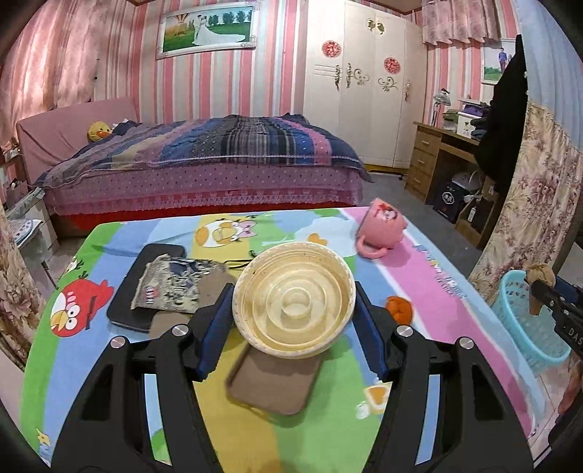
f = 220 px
the spot at pixel (110,230)/the spot at pixel (458,226) closer to camera ... spot at pixel (110,230)
the spot at pixel (147,279)/the spot at pixel (217,396) closer to camera ... spot at pixel (217,396)
the spot at pixel (272,377)/the spot at pixel (293,303) closer to camera ... spot at pixel (293,303)
distance the spot at pixel (147,279) to the spot at pixel (458,226) (mm) ... 1956
the spot at pixel (250,81) depth estimate (mm) ... 2329
the spot at pixel (250,81) to the spot at pixel (293,303) dist (mm) ... 2979
the spot at pixel (272,377) ↔ the spot at pixel (217,396) distance (mm) ... 57
